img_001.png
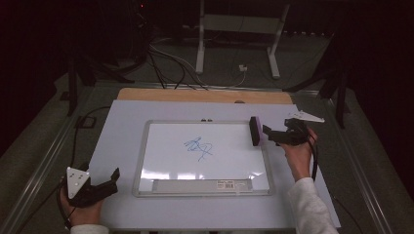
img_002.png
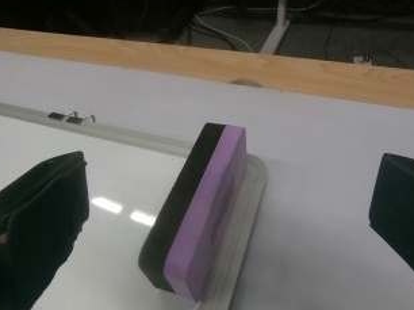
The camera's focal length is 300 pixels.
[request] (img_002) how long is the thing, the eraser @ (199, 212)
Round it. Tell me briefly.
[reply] Around 0.11 metres, longest side.
